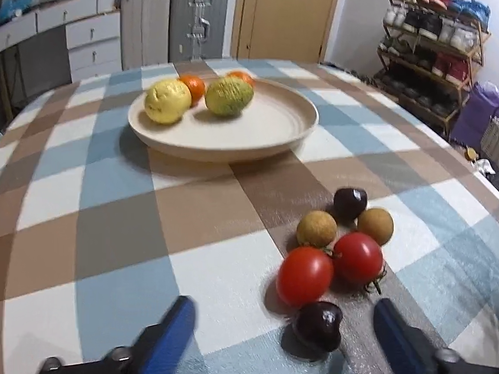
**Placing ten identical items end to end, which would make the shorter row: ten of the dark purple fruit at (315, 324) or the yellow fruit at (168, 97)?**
the dark purple fruit

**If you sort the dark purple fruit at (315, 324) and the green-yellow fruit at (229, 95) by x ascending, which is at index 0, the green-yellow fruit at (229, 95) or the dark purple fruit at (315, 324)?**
the green-yellow fruit

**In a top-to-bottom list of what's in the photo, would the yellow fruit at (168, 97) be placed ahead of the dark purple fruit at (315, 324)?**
yes

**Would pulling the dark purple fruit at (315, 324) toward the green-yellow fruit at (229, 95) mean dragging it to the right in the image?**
no

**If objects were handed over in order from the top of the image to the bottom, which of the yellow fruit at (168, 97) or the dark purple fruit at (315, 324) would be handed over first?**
the yellow fruit

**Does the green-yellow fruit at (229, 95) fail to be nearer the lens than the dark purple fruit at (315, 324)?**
yes

